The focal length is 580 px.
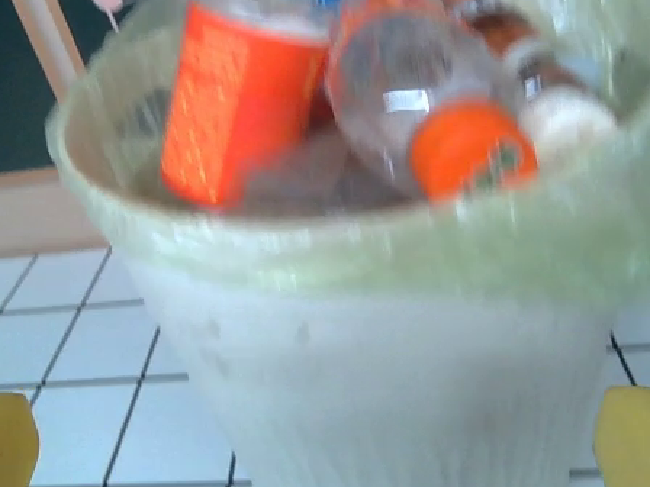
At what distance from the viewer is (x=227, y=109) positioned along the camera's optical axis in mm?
214

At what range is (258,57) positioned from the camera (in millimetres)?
204

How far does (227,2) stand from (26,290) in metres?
0.55

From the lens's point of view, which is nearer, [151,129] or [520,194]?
[520,194]

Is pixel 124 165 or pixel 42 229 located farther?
pixel 42 229

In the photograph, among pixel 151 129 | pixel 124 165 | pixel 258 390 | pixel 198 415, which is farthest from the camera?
pixel 198 415

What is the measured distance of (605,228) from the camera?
0.15 meters

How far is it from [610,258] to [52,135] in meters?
0.20

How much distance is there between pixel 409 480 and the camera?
9.68 inches

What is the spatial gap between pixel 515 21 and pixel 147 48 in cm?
19.0

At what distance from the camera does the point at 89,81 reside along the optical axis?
0.864 feet

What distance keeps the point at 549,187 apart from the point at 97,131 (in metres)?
0.20

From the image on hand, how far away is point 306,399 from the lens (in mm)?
207

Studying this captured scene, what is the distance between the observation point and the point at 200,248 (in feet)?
0.52

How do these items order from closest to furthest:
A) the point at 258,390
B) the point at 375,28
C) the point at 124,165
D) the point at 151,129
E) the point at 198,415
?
the point at 375,28, the point at 258,390, the point at 124,165, the point at 151,129, the point at 198,415

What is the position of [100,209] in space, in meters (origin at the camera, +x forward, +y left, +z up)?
(0.178, 0.071, 0.011)

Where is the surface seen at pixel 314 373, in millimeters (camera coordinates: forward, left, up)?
(194, 4, -43)

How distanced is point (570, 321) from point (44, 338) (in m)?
0.53

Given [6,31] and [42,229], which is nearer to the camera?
[6,31]

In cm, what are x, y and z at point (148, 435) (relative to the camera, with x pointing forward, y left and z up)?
(46.5, 14.3, -15.5)

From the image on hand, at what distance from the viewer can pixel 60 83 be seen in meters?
0.56

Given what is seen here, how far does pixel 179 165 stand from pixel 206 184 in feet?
0.05

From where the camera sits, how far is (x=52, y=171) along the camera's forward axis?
2.053 ft
